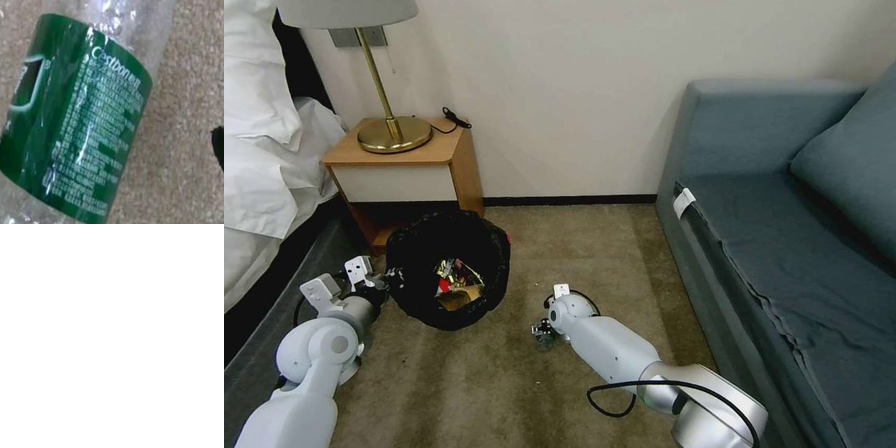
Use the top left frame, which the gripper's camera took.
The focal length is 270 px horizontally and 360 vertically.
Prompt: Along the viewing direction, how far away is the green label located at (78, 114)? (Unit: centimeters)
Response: It's about 10.5 cm away.

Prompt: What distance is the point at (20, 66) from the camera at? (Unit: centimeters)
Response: 16.4 cm, roughly.

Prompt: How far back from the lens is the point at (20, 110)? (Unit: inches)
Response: 4.3 in.

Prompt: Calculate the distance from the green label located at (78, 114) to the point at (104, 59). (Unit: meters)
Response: They're about 0.019 m apart.

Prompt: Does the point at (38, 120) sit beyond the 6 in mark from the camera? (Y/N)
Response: N

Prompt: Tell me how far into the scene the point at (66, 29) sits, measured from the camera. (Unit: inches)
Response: The point at (66, 29) sits about 4.3 in away.

